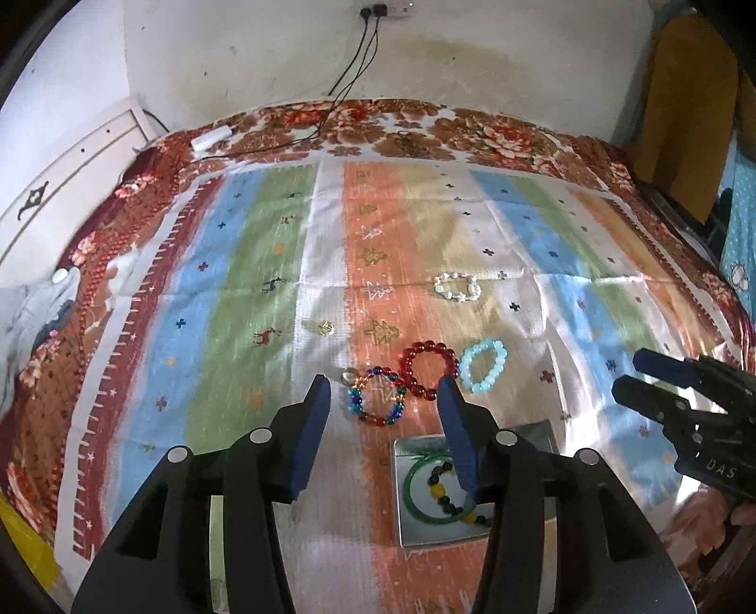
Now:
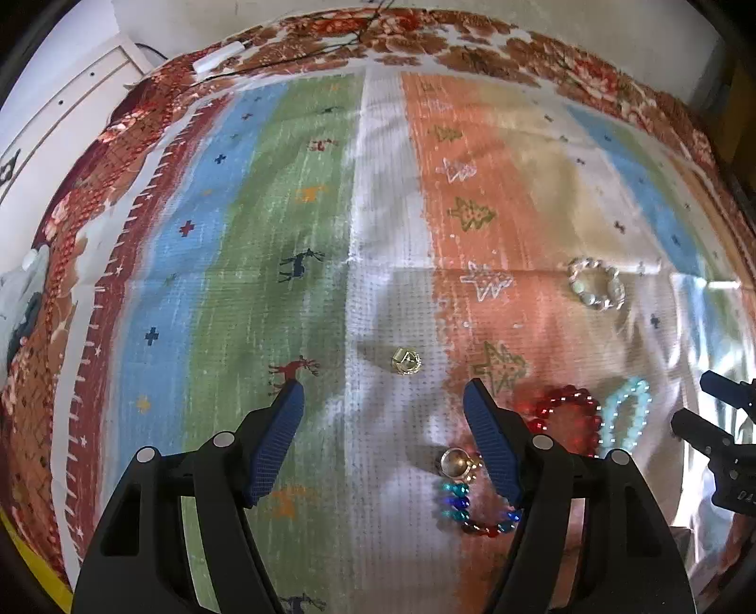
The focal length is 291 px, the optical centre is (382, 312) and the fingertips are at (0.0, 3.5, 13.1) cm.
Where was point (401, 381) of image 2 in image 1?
[324, 338]
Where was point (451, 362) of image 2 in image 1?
[351, 329]
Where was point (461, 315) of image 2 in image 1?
[359, 307]
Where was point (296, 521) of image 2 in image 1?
[262, 408]
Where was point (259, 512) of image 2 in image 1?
[240, 406]
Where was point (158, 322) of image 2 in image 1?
[185, 316]
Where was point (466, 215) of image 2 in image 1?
[369, 257]
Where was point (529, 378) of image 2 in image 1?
[401, 337]
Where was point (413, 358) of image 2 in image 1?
[330, 327]
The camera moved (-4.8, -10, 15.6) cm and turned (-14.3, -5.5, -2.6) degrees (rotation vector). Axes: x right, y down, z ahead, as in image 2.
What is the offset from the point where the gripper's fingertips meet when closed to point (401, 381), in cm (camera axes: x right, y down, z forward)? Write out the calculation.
Match in image 1: (324, 338)
Lens distortion: small
Corrected for the turn = (324, 338) rotated by (14.3, 5.5, 2.6) degrees = (353, 263)
Shift in y = 263 - 381 = -118 px
Pixels from centre = 263 - 312 = -49 px
Depth = (focal length * move down - pixels from centre * move ahead) / shift = (291 * (-10) - (-49) * 15.6) / (-118) = (-2910 - (-764.4)) / (-118) = -2145.6 / (-118) = 18.2 cm
Right of the camera: about 1.2 cm
Down from the camera: about 4.5 cm
Offset = (right, down, depth) - fingertips = (1.2, 4.5, 18.2) - (0.0, 3.5, 13.1) = (1.2, 1.0, 5.1) cm
Between the fingers? no
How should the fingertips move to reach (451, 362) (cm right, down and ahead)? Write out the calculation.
Match in image 1: (351, 329)
Lens distortion: small
Corrected for the turn = (351, 329) rotated by (14.3, 5.5, 2.6) degrees = (380, 255)
Shift in y = 255 - 362 = -107 px
Pixels from centre = 255 - 312 = -57 px
Depth = (focal length * move down - pixels from centre * move ahead) / shift = (291 * (-10) - (-57) * 15.6) / (-107) = (-2910 - (-889.2)) / (-107) = -2020.8 / (-107) = 18.9 cm
Right of the camera: about 4.6 cm
Down from the camera: about 3.4 cm
Offset = (right, down, depth) - fingertips = (4.6, 3.4, 18.9) - (0.0, 3.5, 13.1) = (4.6, -0.1, 5.8) cm
Between the fingers? no
